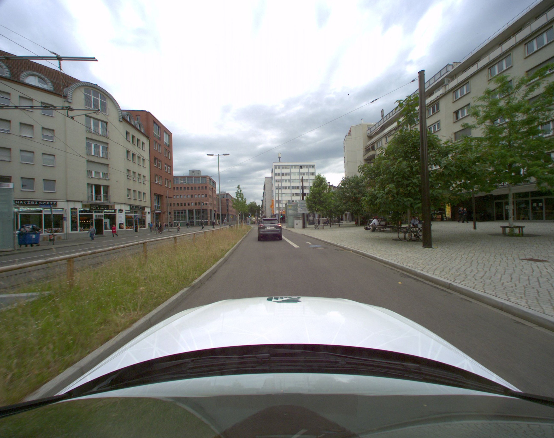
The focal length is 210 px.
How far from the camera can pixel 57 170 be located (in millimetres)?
24607

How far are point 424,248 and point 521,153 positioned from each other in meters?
8.98

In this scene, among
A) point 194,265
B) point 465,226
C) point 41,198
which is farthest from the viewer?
point 41,198

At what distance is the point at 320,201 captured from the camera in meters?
29.6

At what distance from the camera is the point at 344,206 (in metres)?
30.9

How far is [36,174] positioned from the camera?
2334cm

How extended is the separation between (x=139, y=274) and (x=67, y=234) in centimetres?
2969

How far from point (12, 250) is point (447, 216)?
144ft

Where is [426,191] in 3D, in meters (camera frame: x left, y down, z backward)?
(-6.48, -1.13, -9.21)

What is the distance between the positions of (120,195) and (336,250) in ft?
109

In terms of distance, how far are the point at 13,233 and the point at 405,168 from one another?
24810 millimetres

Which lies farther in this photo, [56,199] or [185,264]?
[56,199]

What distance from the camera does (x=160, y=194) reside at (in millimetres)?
41938

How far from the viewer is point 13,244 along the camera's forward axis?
13.9m

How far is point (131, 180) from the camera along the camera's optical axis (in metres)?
32.5

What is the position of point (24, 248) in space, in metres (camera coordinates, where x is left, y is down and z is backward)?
(20.20, 2.40, -16.31)

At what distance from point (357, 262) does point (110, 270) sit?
24.7 feet

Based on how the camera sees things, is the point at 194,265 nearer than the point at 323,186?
Yes

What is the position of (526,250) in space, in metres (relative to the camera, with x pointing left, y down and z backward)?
(-9.41, 1.23, -7.94)

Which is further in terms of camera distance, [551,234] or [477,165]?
[551,234]

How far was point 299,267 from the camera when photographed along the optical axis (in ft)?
22.1

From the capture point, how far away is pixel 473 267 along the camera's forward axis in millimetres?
5668

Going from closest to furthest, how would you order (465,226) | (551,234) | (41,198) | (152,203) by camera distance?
(551,234) → (465,226) → (41,198) → (152,203)
